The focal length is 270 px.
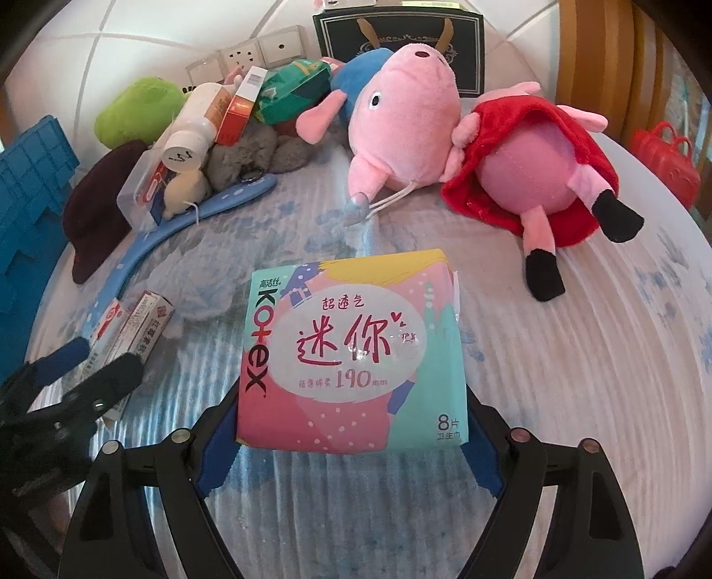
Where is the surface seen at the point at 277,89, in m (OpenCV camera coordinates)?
(-0.080, -0.229, 0.219)

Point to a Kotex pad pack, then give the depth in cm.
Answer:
(351, 351), 8.7 cm

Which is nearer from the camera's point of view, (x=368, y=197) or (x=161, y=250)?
(x=368, y=197)

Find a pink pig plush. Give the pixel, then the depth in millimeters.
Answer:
[445, 147], 144 millimeters

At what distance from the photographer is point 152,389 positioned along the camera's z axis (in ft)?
0.459

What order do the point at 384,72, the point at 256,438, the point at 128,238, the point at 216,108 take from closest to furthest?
the point at 256,438 < the point at 384,72 < the point at 216,108 < the point at 128,238

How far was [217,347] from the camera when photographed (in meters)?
0.150

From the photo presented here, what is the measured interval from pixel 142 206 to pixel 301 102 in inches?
7.44

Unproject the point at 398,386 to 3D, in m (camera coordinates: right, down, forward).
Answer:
(0.014, 0.026, 0.082)

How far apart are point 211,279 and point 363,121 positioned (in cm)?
15.4

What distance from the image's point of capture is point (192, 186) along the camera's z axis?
21.3 cm

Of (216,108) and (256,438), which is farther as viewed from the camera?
(216,108)

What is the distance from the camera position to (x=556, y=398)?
0.336 feet

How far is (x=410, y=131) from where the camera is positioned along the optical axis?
137 mm

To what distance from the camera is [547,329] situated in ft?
0.402

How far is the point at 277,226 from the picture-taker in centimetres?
20.3

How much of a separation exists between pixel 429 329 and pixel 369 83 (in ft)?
0.561

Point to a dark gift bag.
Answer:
(400,40)

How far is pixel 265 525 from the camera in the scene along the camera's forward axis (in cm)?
9.2

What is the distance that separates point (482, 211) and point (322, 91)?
0.673ft
